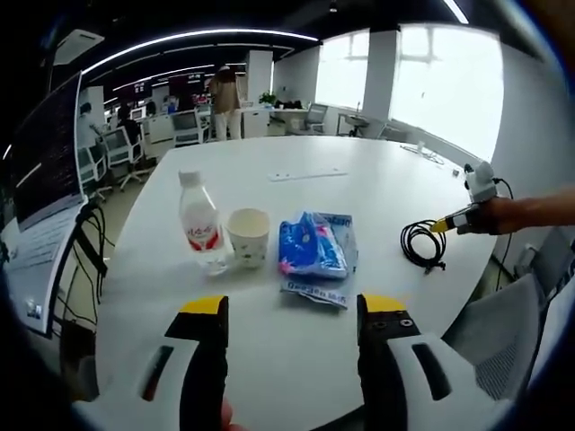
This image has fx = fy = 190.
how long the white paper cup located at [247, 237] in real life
95 mm
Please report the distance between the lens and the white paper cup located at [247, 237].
251 mm
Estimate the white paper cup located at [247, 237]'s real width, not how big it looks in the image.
56 mm
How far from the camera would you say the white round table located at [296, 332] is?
213 mm
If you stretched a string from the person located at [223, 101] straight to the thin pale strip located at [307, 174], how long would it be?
2183 mm
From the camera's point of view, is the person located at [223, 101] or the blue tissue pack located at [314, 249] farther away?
the person
